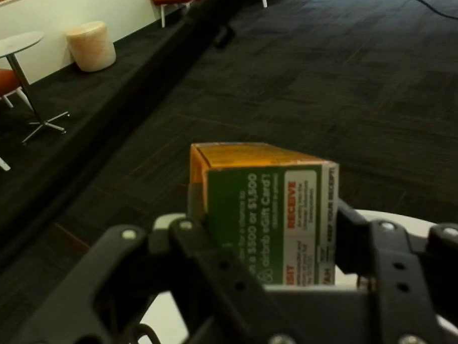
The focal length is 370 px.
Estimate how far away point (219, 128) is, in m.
2.526
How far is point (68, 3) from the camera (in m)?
4.235
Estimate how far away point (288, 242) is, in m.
0.138
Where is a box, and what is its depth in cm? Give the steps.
Location: (271, 185)
Opposite edges: (206, 212), (335, 216)
Size in pixels = sqrt((335 - 206)^2 + (216 - 212)^2) = 129 px
Real size ≈ 4.8 cm
Depth = focal length * real size / size in pixels = 370 * 4.8 / 129 = 13.8 cm
